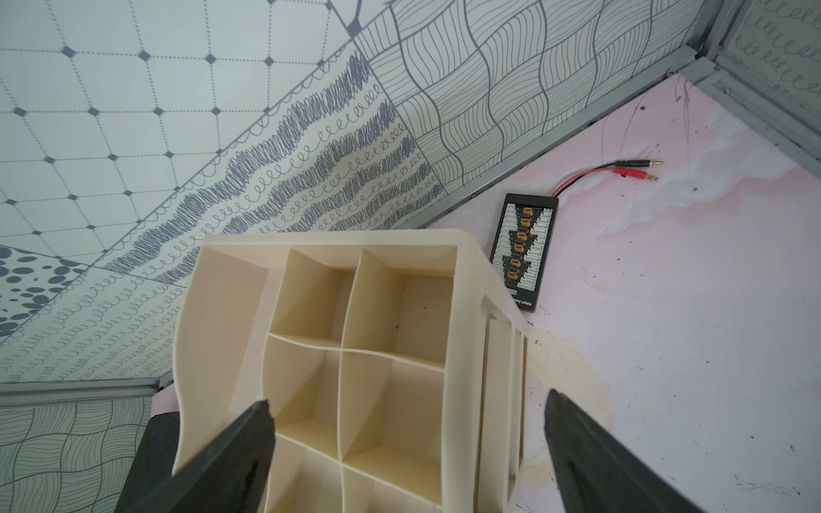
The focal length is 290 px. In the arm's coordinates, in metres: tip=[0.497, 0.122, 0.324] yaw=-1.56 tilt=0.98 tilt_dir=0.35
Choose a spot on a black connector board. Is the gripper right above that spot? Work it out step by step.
Black connector board: at (528, 212)
Going straight down, the gripper lands at: (489, 405)
Error right in the picture ≈ 0.047 m
Error up in the picture ≈ 0.211 m
Picture right, in the arm's axes = (cos(yaw), sin(yaw)) = (cos(-1.56), sin(-1.56)) = (0.011, -1.000)
Picture up, in the arm's axes = (-sin(yaw), cos(yaw)) = (1.000, 0.011)
Move = error right × picture right + error up × picture up = 0.047 × (0.011, -1.000) + 0.211 × (1.000, 0.011) = (0.212, -0.045) m
Goal = tip + move = (0.497, 0.122) + (0.212, -0.045) = (0.709, 0.077) m
Length of the move = √(0.212² + (-0.045)²) = 0.217 m
Lined up (within 0.02 m)? 0.217 ≥ 0.02, so no
